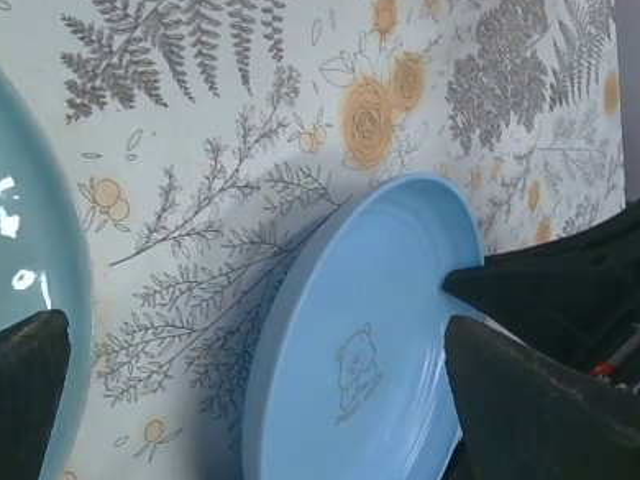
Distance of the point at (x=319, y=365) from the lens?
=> About 298 mm
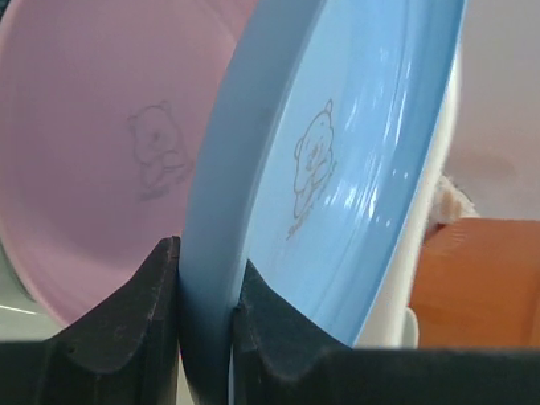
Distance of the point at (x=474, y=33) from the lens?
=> About 412 mm
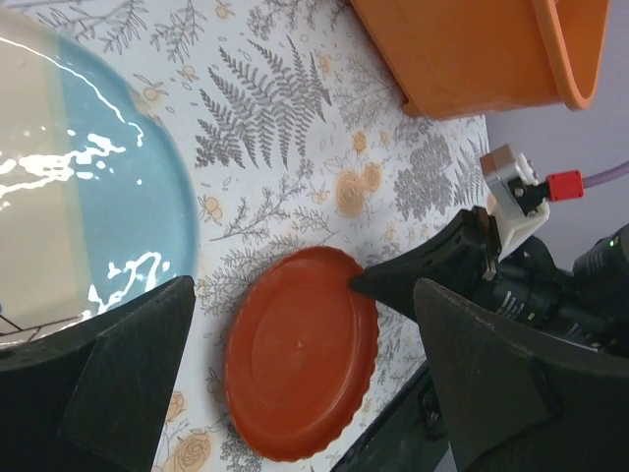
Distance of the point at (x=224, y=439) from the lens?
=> About 278 mm
